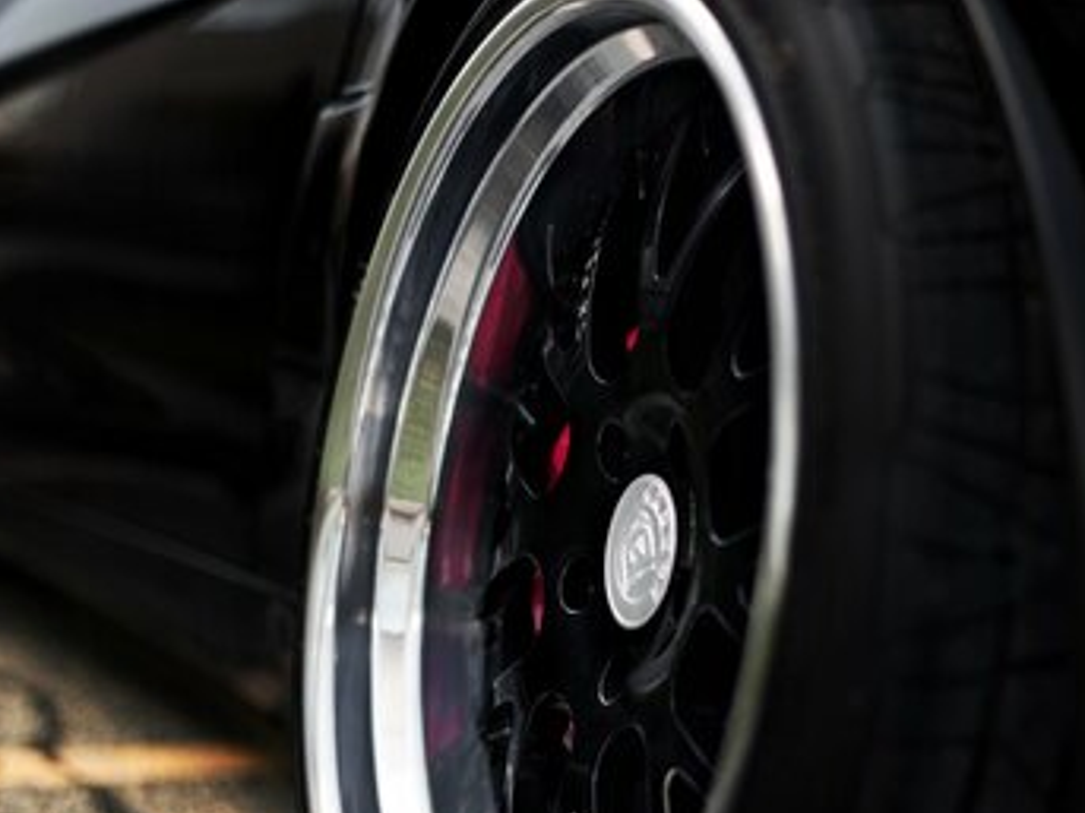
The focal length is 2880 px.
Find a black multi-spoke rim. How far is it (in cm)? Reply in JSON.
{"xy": [551, 533], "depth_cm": 128.2}
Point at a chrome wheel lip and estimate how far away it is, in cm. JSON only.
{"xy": [352, 589], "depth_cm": 134.8}
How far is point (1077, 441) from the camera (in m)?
0.974
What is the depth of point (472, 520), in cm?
133.4
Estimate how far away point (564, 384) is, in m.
1.291
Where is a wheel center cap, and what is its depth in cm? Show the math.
Pixel: (640, 552)
Edge pixels: (631, 627), (650, 476)
Size in the image = sqrt((650 - 631)**2 + (627 - 476)**2) = 152 px
Real size ~ 6.4 cm
Depth = focal length * real size / size in the image = 2880 * 6.4 / 152 = 121.3 cm
